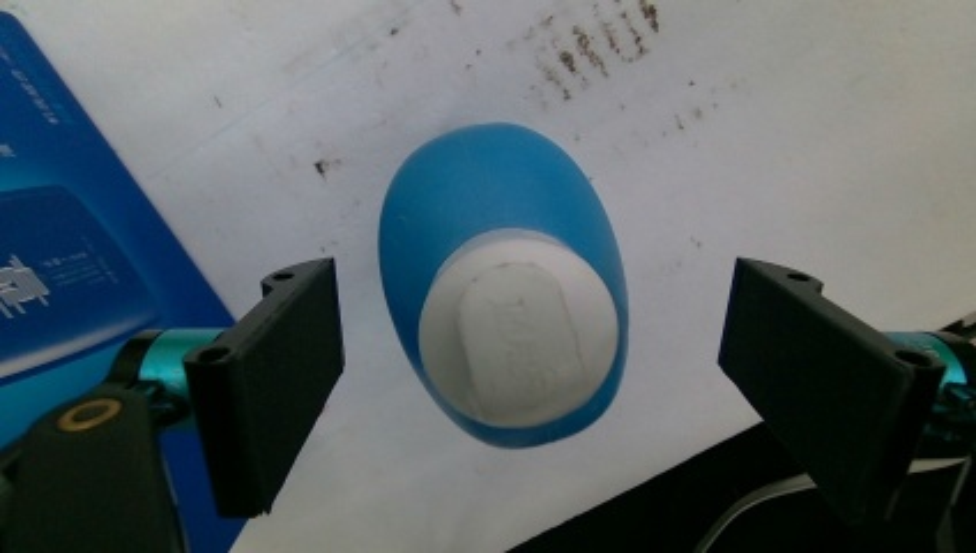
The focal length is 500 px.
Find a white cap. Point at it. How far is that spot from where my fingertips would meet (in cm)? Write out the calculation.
Where the fingertips would meet: at (530, 309), depth ~ 11.4 cm
White cap: at (519, 330), depth ~ 8.1 cm
Ahead = object depth - fingertip depth = 8.1 - 11.4 = -3.3 cm
Right of the fingertips ~ -0.5 cm
Down from the fingertips ~ 0.1 cm
Distance = sqrt(ahead**2 + right**2 + down**2) = sqrt((-3.3)**2 + (-0.5)**2 + 0.1**2) = 3.3 cm
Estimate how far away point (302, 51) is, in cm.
24.3
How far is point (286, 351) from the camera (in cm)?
8.4
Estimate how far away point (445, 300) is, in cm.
8.3
